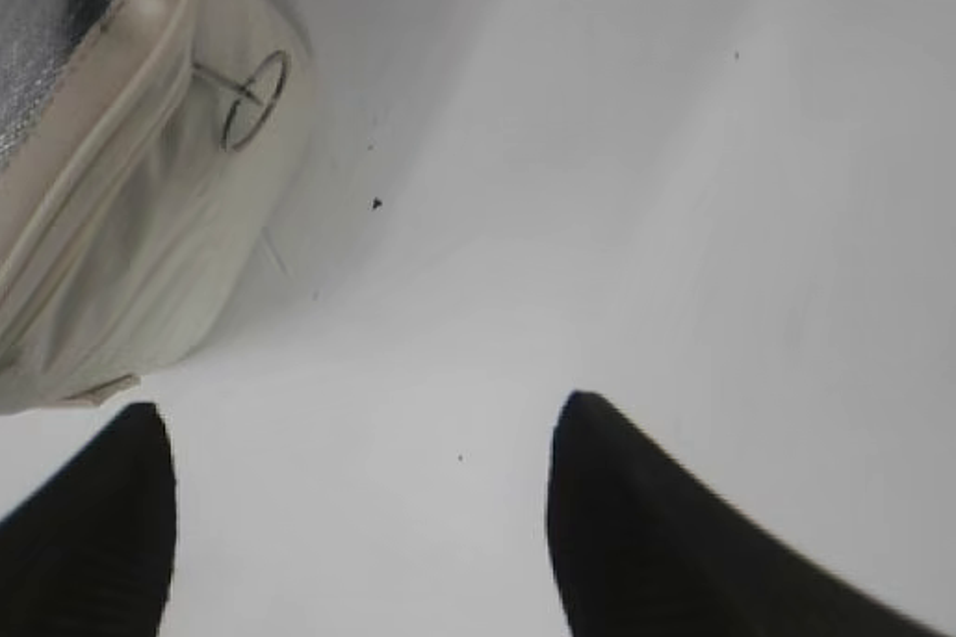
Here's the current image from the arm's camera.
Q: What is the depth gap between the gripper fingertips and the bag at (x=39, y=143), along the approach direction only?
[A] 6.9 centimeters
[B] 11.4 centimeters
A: A
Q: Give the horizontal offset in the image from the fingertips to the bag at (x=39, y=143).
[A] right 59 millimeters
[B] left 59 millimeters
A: B
